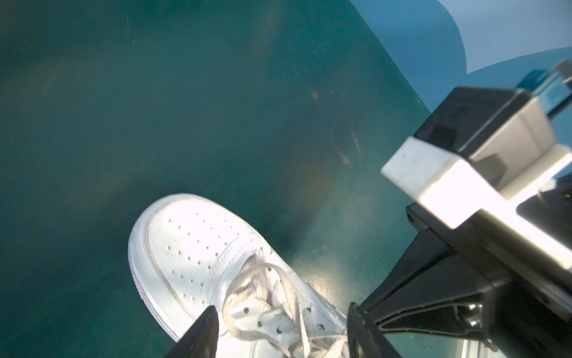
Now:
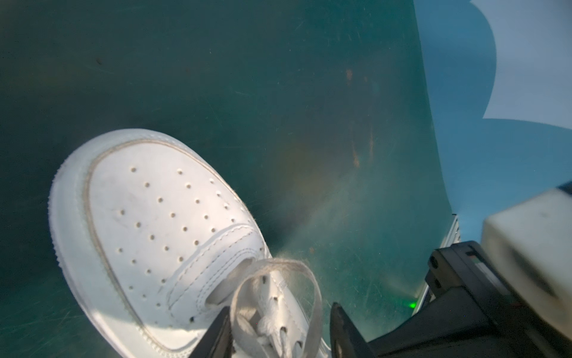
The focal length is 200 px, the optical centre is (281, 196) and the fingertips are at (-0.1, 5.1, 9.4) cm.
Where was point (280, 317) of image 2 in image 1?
[287, 293]
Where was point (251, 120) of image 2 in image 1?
[244, 161]
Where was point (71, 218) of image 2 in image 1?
[142, 260]
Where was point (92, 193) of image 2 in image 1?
[150, 241]
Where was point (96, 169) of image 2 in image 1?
[150, 226]
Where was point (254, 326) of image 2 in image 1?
[270, 303]
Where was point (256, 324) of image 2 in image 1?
[271, 301]
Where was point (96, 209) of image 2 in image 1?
[154, 250]
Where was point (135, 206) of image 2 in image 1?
[175, 241]
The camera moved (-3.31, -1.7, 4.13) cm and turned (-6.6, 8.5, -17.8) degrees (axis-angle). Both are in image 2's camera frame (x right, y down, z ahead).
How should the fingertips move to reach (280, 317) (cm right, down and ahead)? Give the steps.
Match in image 1: (287, 293)
Lens distortion: small
With the camera's turn undone = (287, 293) rotated by (6.6, -8.5, 17.8) degrees = (232, 260)
Shift in y = 260 - 317 = -57 px
Pixels from centre = 260 - 196 = 64 px
Depth = (focal length * move down - pixels from centre * move ahead) / shift = (200 * (-1.7) - 64 * 4.13) / (-57) = (-340 - 264.32) / (-57) = -604.32 / (-57) = 10.6 cm
Right of the camera: about 0.0 cm
Down from the camera: about 5.9 cm
Offset = (right, down, depth) - fingertips = (0.0, 5.9, 10.6) - (-0.1, 5.1, 9.4) = (0.1, 0.8, 1.2) cm
Between the fingers? maybe
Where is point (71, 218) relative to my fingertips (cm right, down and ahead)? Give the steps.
Match in image 1: (142, 260)
Lens distortion: small, but non-square pixels can throw off triangulation
Depth by eye: about 8.1 cm
Right of the camera = (x - centre x) * depth / focal length = (71 - 281) * 8.1 / 200 = -8.5 cm
Down from the camera = (y - centre y) * depth / focal length = (218 - 196) * 8.1 / 200 = 0.9 cm
Offset = (right, down, depth) - fingertips = (-8.5, 0.9, 8.1) - (-0.1, 5.1, 9.4) = (-8.4, -4.2, -1.3) cm
Between the fingers? no
